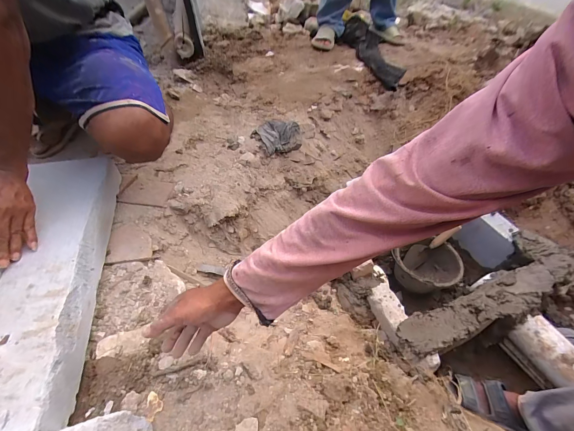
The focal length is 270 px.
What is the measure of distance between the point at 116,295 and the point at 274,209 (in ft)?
1.702

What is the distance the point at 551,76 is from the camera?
17.6cm

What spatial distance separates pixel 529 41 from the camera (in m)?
1.690

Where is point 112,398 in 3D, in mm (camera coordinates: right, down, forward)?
(-273, 286, 428)

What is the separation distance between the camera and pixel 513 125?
206mm

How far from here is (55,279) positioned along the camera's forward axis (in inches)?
18.56

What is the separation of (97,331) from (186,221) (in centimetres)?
32.5

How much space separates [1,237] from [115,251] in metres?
0.191

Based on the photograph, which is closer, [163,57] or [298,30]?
[163,57]

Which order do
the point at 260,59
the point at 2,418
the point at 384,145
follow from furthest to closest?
the point at 260,59, the point at 384,145, the point at 2,418

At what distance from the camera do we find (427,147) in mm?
254

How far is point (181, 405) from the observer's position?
1.465 ft

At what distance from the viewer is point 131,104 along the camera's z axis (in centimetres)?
50.4

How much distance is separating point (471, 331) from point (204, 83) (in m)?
1.255

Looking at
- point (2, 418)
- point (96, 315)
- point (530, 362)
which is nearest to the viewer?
point (2, 418)

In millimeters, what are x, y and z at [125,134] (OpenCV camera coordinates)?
(-307, -154, 520)

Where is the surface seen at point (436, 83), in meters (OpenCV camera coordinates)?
(0.693, -0.613, 1.271)

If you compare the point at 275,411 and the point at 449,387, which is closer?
the point at 275,411

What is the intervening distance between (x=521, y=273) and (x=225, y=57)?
137.2 centimetres

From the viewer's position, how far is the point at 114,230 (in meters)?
0.677

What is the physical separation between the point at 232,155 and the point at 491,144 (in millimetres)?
794

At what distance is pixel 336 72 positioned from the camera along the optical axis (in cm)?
134.7

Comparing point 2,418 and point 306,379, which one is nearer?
point 2,418
